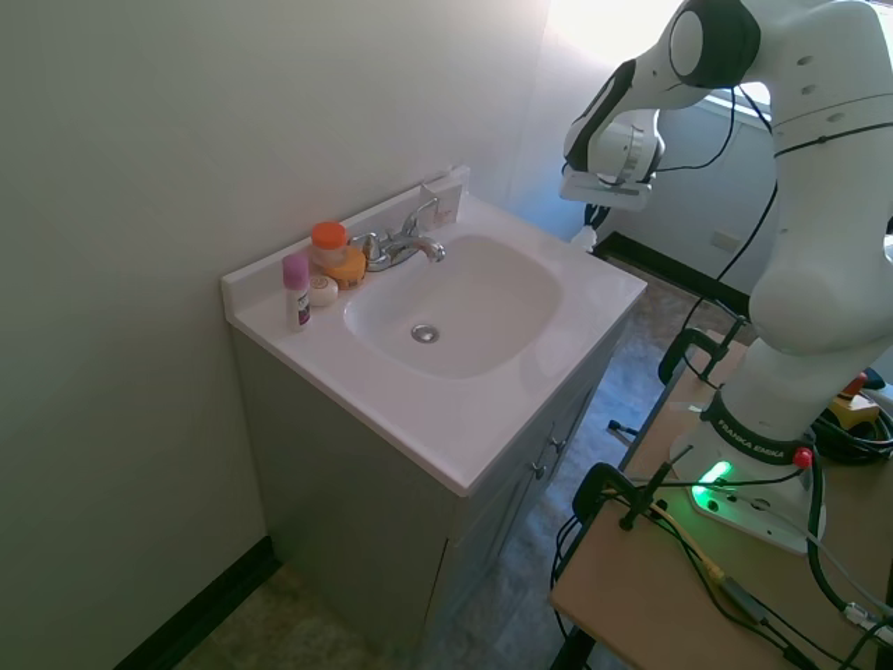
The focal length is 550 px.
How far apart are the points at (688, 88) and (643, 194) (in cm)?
39.2
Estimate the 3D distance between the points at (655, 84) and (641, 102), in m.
0.036
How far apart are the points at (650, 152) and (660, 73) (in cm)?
19.8
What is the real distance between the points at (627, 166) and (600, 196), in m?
0.189
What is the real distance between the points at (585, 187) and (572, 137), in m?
0.187
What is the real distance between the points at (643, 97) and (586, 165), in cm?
17.6
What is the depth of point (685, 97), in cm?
82.6
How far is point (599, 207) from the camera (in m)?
1.240
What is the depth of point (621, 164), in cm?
101.2
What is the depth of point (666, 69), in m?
0.811
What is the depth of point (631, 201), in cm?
120.8
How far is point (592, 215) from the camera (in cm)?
125.4
